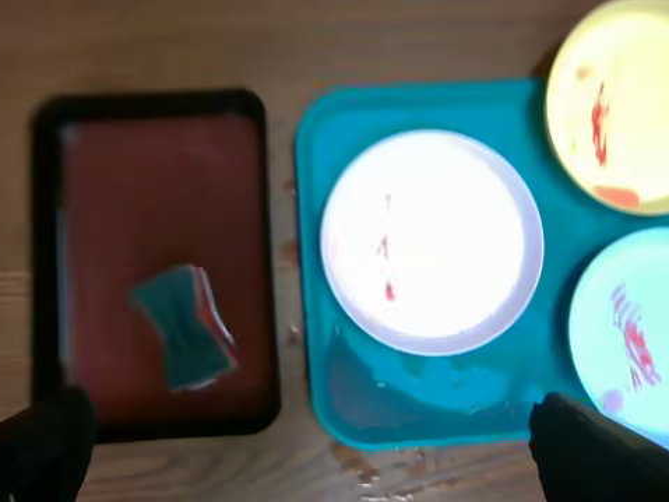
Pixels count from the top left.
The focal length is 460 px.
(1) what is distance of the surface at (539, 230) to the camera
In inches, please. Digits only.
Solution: 15.2
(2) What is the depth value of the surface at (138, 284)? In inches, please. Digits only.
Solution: 15.0
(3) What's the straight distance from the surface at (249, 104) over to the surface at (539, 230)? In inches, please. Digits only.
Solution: 10.8
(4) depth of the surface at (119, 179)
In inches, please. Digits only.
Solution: 15.2
